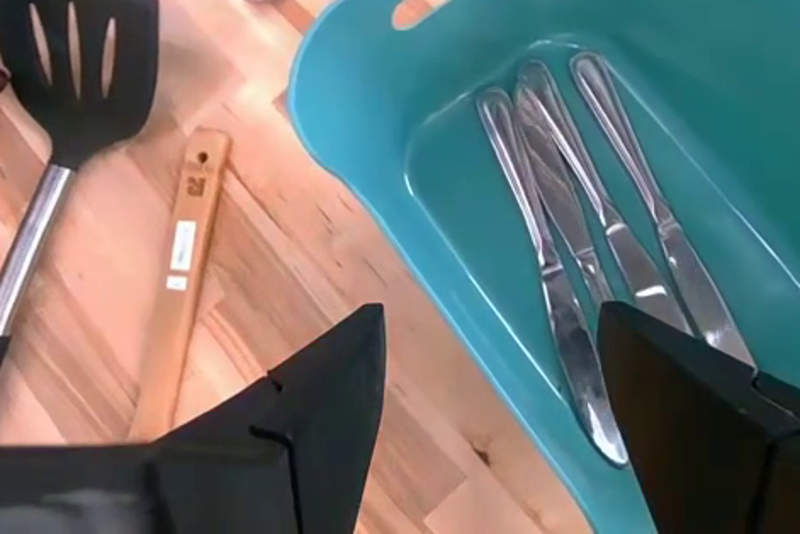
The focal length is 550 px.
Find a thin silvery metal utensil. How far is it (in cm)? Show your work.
Pixel: (580, 361)
Opposite edges: (491, 88), (612, 464)
Apparent size = sqrt((612 - 491)^2 + (464 - 88)^2) = 395 px
Actual size ≈ 21.9 cm
Depth = focal length * actual size / apparent size = 550 * 21.9 / 395 = 30.5 cm
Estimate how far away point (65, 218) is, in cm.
34.7
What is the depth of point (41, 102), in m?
0.35
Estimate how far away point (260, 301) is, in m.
0.33
